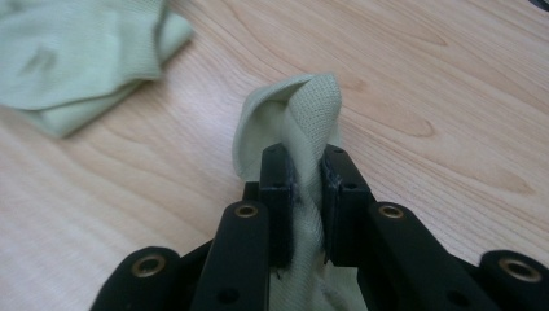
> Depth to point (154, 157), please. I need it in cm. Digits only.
12.2
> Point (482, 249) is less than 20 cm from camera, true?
yes
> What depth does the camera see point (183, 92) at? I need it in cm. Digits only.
13.7
